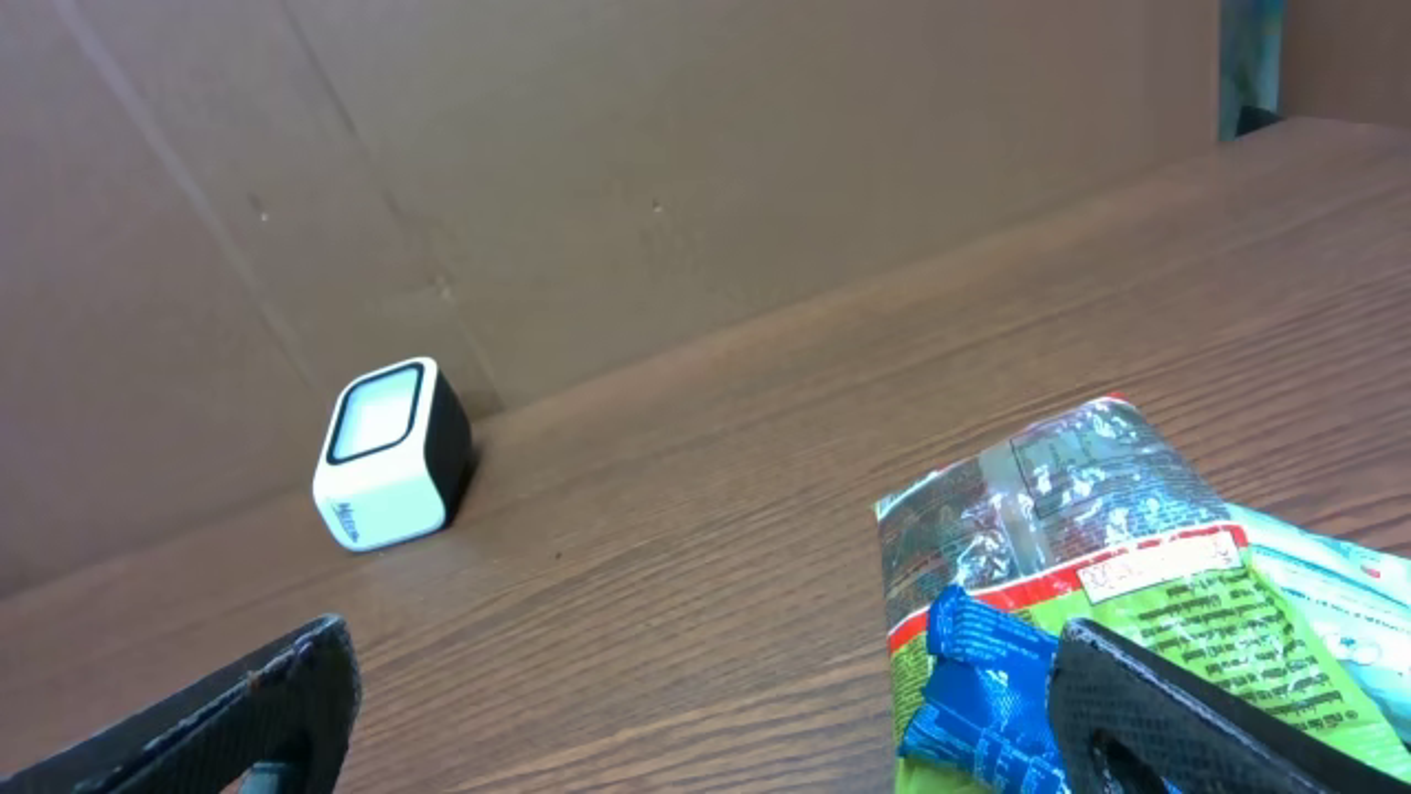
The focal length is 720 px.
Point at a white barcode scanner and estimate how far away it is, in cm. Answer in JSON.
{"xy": [400, 455], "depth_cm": 48.8}
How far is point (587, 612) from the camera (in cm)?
38.1
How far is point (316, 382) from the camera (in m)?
0.63
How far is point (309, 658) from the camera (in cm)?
8.4
